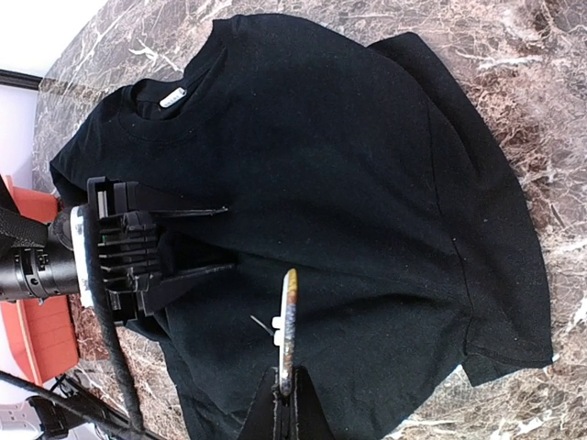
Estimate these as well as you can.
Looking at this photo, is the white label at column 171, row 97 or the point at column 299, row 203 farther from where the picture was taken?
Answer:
The white label at column 171, row 97
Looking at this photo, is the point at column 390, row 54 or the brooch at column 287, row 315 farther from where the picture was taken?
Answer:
The point at column 390, row 54
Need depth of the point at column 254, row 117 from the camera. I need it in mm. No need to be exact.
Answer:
Approximately 231 mm
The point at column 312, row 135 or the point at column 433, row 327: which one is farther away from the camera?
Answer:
The point at column 312, row 135
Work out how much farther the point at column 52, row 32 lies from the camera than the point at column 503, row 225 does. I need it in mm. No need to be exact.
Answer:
Approximately 308 mm
